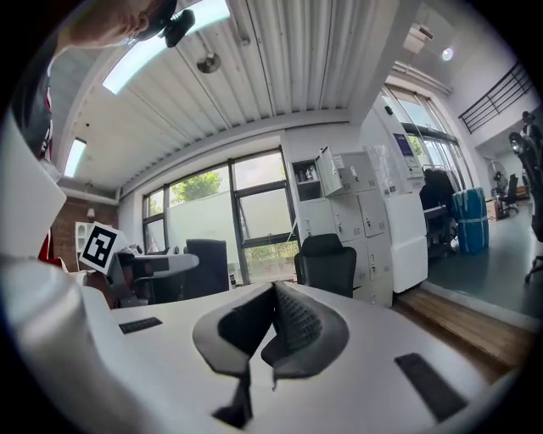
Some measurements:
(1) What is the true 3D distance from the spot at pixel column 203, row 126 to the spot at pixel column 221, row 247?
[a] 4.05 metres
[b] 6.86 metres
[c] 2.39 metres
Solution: [c] 2.39 metres
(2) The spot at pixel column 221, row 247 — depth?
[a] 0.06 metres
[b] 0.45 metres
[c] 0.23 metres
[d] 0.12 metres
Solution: [c] 0.23 metres
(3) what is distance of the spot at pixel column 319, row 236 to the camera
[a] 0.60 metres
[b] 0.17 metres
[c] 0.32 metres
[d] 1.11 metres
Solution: [d] 1.11 metres
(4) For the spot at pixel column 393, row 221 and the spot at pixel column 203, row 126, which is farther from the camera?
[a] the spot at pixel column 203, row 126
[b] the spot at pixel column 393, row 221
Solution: [a] the spot at pixel column 203, row 126
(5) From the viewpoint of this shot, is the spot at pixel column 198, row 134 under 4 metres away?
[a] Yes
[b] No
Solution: [a] Yes
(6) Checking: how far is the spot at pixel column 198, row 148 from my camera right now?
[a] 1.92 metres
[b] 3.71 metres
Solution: [a] 1.92 metres
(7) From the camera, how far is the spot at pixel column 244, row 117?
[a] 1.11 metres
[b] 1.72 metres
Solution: [b] 1.72 metres
